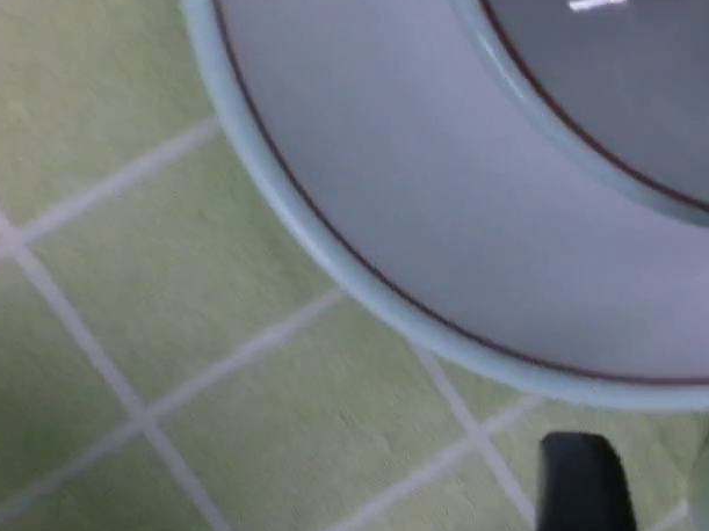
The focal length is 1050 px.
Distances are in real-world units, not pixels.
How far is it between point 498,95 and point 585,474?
0.287 feet

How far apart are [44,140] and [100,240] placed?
0.02 meters

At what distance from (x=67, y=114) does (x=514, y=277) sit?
7.8 cm

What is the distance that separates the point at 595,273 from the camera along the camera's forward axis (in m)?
0.18

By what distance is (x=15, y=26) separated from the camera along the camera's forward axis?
0.17 m

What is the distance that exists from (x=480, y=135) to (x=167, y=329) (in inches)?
2.45

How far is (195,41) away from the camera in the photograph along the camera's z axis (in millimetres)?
162

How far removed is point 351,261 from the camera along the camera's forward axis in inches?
6.44

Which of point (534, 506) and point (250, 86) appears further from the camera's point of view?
point (534, 506)

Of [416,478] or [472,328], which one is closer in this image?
[472,328]

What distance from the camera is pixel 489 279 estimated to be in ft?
0.57

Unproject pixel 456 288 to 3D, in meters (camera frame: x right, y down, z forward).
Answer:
(0.017, 0.004, 0.171)

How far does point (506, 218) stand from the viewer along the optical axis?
6.98 inches

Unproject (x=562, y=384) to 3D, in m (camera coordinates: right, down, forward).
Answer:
(0.034, 0.020, 0.172)

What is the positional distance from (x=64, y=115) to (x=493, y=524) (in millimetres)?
105

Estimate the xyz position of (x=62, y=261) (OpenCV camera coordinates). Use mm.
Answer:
(-48, -1, 174)

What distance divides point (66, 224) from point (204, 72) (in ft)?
0.12

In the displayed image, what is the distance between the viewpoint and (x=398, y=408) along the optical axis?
0.615 ft

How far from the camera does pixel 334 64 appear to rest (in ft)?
0.54

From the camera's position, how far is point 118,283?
0.18m
